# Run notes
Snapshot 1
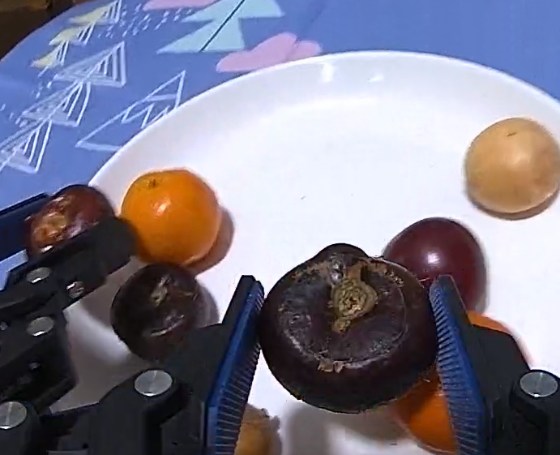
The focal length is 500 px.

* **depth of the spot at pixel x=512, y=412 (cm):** 7.4
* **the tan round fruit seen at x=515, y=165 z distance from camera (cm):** 19.0
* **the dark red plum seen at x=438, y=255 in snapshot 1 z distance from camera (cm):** 16.2
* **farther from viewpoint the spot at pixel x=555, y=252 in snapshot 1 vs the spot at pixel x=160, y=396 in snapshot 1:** spot at pixel x=555, y=252 in snapshot 1
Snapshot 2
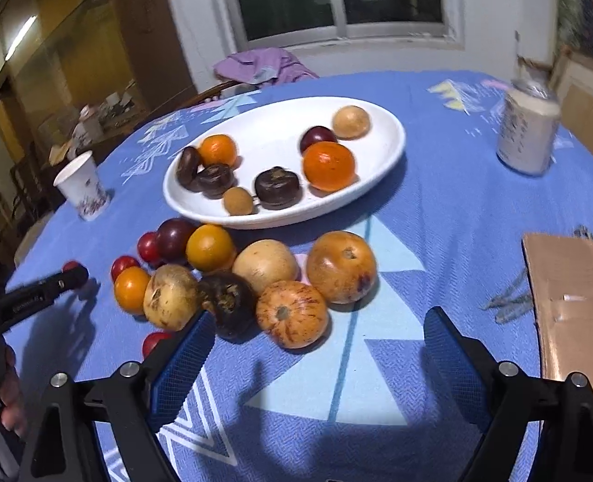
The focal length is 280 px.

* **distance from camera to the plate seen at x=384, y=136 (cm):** 28.0
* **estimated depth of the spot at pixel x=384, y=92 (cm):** 41.6
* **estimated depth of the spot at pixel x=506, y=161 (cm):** 22.9
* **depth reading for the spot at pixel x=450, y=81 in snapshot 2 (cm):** 40.8
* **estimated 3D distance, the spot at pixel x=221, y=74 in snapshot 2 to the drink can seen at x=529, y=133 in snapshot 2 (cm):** 115.2
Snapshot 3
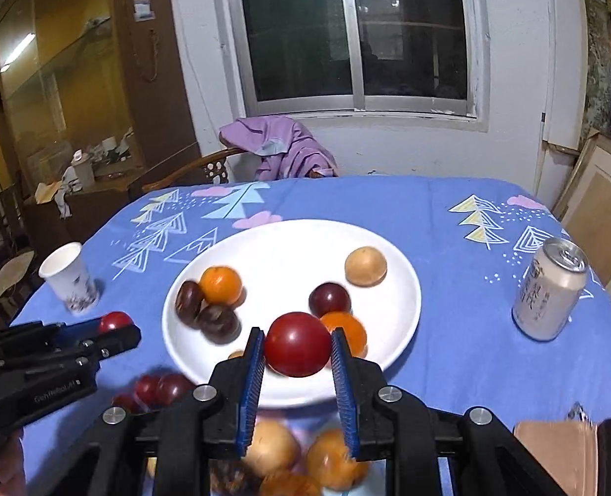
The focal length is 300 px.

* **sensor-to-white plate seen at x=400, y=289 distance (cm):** 29.6
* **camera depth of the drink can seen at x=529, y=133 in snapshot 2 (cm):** 18.8
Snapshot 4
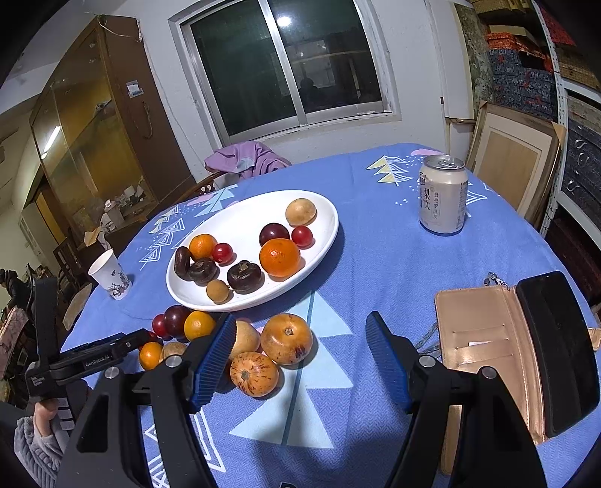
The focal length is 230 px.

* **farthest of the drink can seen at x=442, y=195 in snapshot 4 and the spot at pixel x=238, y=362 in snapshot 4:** drink can seen at x=442, y=195 in snapshot 4
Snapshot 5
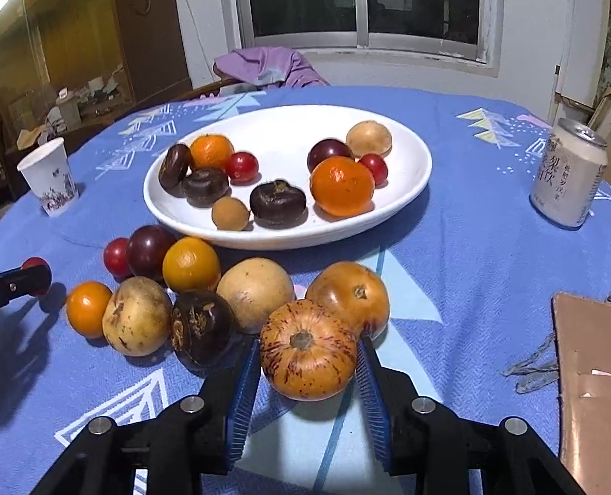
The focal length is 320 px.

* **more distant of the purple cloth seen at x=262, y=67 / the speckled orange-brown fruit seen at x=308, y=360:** purple cloth
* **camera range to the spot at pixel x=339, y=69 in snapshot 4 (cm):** 103.5
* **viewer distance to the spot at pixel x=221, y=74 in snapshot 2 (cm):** 101.5
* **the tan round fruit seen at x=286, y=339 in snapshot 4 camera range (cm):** 17.6
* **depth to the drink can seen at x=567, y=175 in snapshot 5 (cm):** 19.4
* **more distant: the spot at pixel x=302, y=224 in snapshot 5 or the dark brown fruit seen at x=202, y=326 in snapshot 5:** spot at pixel x=302, y=224 in snapshot 5
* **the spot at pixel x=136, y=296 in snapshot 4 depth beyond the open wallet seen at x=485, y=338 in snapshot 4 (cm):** 19.8
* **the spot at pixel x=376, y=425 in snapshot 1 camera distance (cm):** 16.5
